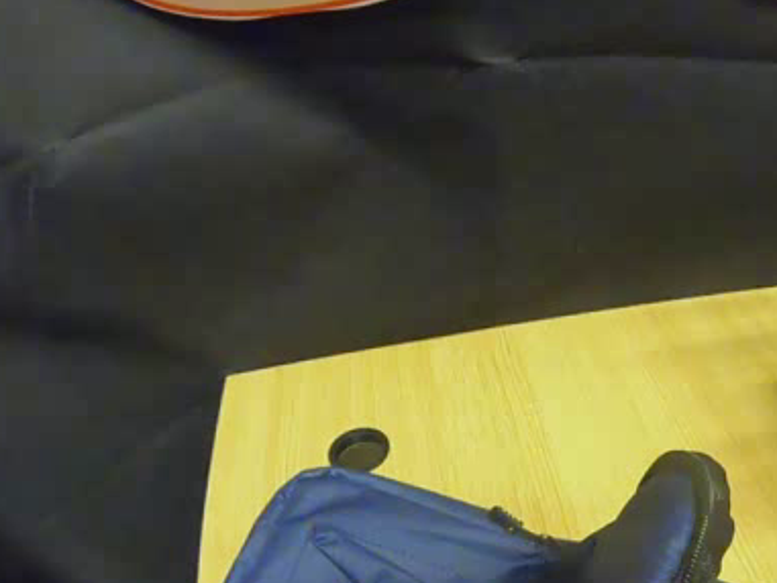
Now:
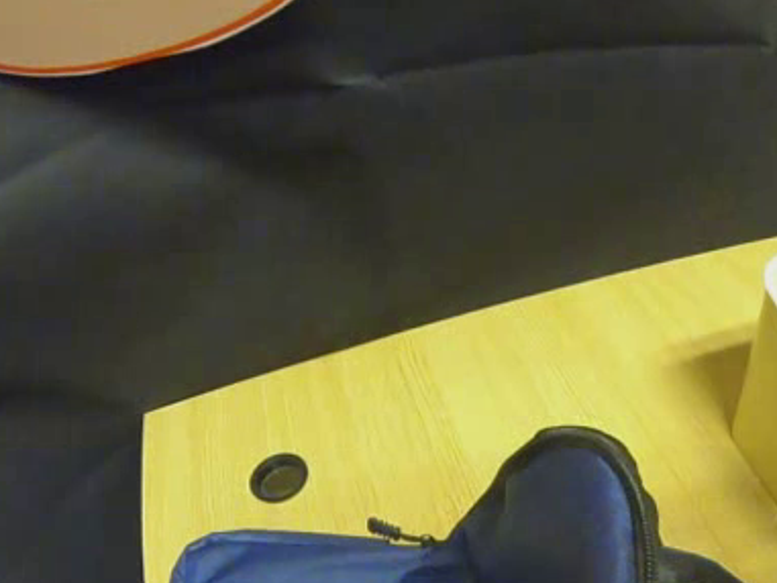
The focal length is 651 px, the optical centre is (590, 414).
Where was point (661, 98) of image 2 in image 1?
out of view
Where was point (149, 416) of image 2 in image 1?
[232, 380]
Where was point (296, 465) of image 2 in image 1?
[378, 442]
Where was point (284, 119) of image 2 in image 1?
[422, 92]
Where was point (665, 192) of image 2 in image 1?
[774, 213]
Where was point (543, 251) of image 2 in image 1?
[650, 260]
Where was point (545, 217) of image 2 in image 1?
[657, 224]
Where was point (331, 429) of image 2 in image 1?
[418, 411]
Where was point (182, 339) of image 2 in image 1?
[280, 304]
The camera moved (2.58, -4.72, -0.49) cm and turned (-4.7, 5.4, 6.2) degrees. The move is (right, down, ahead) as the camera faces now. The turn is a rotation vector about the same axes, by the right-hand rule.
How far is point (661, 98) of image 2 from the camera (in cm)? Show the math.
In image 1: out of view, so can't triangulate
Depth ≈ 49.5 cm
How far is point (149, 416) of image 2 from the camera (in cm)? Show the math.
In image 1: (232, 380)
Lens distortion: too large to triangulate
Depth ≈ 57.8 cm
